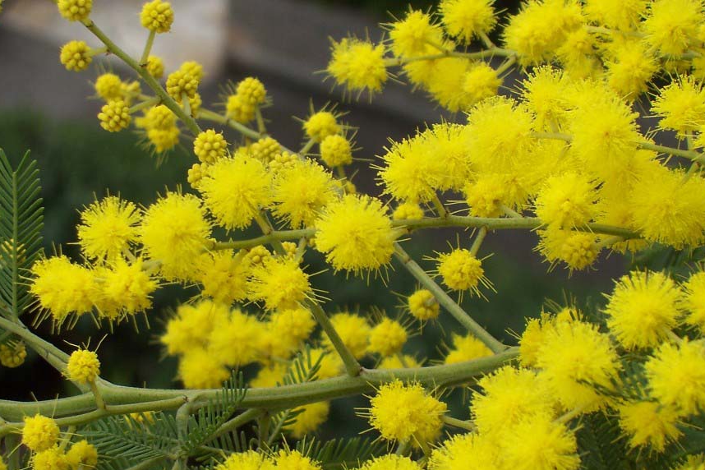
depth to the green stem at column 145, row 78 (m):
0.191
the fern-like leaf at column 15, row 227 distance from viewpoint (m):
0.195
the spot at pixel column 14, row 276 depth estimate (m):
0.194
